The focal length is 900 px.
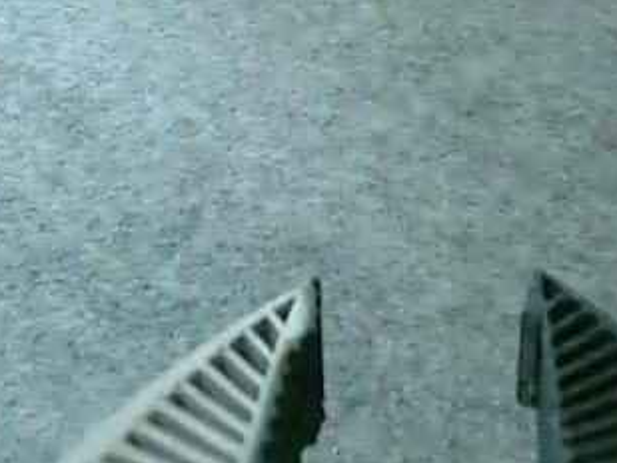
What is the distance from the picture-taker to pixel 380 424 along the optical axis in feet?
0.815

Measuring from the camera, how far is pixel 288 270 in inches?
11.07

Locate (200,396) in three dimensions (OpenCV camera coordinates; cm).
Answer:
(-1.2, 1.9, 10.8)

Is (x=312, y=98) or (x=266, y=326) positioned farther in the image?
(x=312, y=98)

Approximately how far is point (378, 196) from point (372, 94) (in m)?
0.049

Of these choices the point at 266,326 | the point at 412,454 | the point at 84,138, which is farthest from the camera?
the point at 84,138

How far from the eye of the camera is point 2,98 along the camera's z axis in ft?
1.097

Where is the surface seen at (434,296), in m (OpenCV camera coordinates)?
(0.038, 0.020, 0.272)

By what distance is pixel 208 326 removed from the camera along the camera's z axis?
0.889 ft

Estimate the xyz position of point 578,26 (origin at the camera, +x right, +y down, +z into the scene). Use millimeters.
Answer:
(107, -82, 346)

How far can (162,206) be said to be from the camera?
0.300 m

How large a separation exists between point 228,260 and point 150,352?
0.037m

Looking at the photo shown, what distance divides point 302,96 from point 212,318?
3.80 inches

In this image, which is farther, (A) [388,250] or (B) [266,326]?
(A) [388,250]

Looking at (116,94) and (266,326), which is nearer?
(266,326)

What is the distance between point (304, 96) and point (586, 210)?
109 mm

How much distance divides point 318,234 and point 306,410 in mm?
168

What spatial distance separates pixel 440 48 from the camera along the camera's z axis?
0.342m

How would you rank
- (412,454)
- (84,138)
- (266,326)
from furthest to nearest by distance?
(84,138) > (412,454) > (266,326)

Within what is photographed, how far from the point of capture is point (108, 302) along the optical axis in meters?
0.278

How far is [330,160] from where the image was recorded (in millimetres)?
309

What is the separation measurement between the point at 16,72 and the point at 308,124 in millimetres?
110

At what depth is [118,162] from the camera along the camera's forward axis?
0.313 meters
